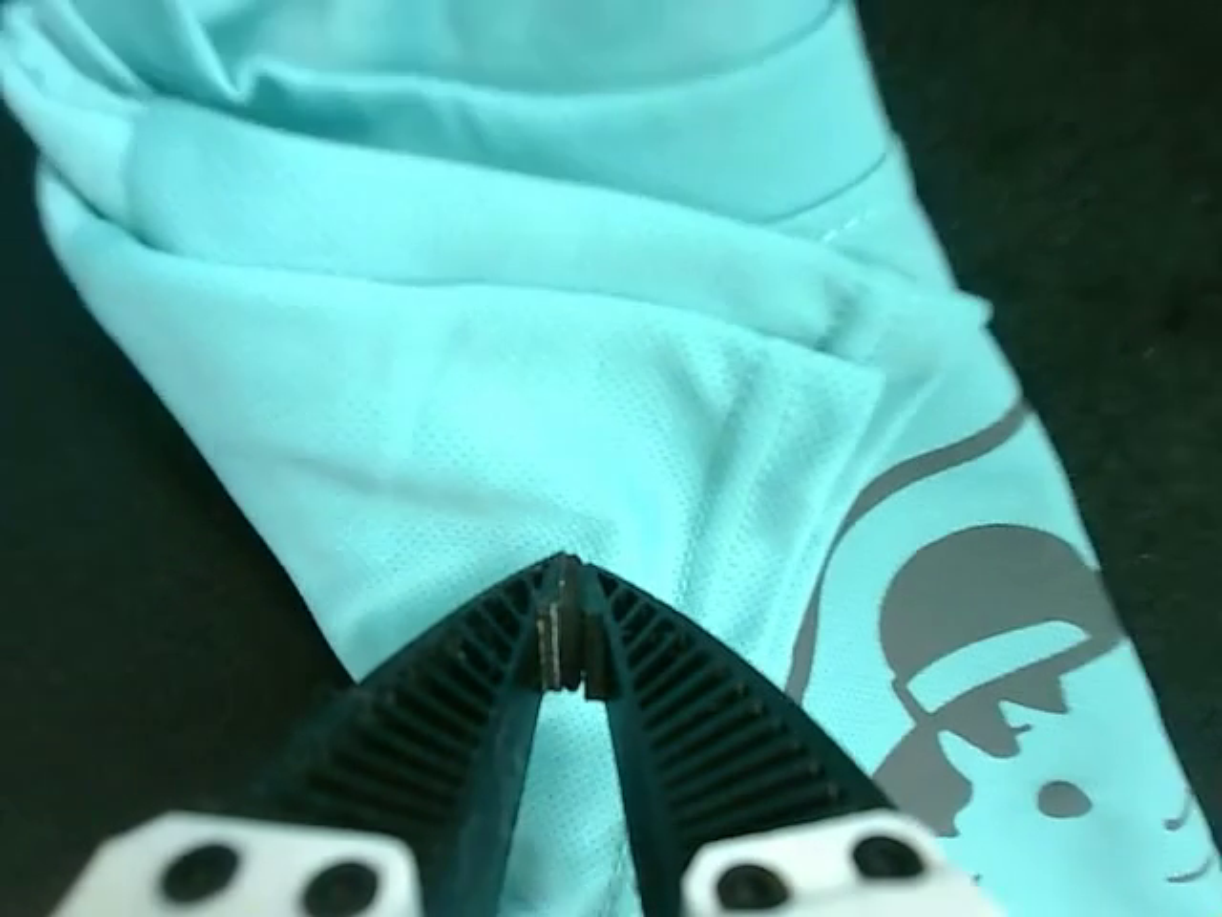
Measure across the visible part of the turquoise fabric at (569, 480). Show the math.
Physical span ≈ 12.1 cm
Edges: (304, 599), (977, 298)
Span in the image = √((977 - 304)² + (599 - 298)²) = 737 px
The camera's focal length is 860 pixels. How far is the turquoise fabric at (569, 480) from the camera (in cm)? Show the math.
Distance from the camera = focal length · physical span / span in the image = 860 · 12.1 / 737 = 14.1 cm
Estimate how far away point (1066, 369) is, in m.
0.150
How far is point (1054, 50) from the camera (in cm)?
13.3
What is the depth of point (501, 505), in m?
0.135
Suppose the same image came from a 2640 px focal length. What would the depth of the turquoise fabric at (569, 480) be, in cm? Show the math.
Distance from the camera = focal length · physical span / span in the image = 2640 · 12.1 / 737 = 43.3 cm
